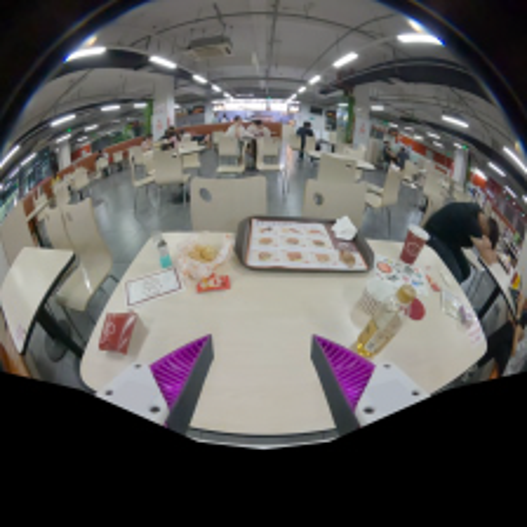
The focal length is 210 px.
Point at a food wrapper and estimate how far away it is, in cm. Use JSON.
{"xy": [191, 267], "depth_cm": 49.6}
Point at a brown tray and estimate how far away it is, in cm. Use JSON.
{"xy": [243, 229], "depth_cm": 68.0}
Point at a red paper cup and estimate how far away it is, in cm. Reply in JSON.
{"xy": [415, 243], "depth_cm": 55.5}
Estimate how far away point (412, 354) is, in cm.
34.7
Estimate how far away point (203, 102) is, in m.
5.228
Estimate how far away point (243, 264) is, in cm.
54.8
